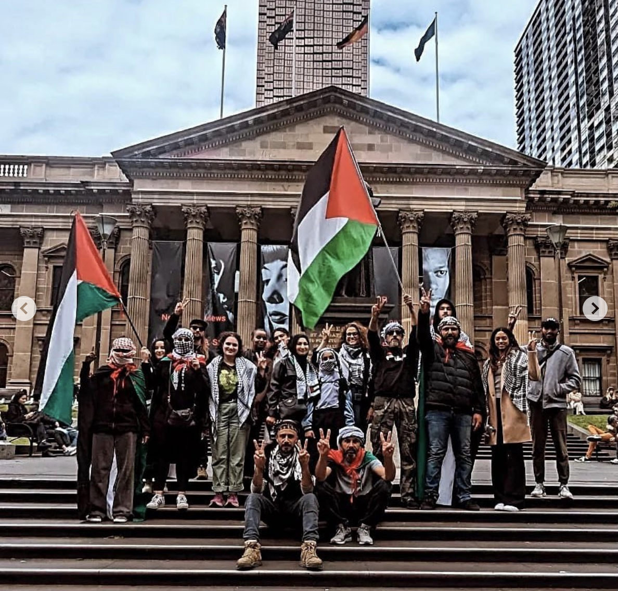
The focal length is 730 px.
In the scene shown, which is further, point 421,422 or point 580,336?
point 580,336

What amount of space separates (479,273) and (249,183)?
501 inches

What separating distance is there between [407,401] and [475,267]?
30009 millimetres

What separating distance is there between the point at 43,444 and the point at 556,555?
41.9ft

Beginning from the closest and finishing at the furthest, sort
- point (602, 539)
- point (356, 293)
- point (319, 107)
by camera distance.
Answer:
point (602, 539)
point (356, 293)
point (319, 107)

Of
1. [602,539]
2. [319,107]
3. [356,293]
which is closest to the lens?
[602,539]

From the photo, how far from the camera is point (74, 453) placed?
56.1ft

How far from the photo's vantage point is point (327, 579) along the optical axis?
21.1 feet

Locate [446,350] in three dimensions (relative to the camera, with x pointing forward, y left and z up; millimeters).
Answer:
(8641, -1612, -645)

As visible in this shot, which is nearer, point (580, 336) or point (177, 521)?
point (177, 521)

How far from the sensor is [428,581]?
6523 millimetres

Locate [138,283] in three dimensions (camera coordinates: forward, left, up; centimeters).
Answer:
(3259, 756, 54)

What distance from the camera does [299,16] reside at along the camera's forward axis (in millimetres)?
76062

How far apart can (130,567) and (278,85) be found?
74.3 meters

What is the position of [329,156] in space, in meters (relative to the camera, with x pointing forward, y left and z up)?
(9.10, -0.25, 1.72)

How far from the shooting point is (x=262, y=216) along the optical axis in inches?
1335

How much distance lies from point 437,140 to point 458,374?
26944 mm

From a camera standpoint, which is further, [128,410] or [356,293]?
[356,293]

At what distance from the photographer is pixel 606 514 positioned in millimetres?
8383

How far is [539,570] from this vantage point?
6820 mm

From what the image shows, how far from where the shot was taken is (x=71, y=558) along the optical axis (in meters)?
7.03

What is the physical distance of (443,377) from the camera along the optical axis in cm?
853

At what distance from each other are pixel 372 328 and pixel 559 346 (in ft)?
8.54
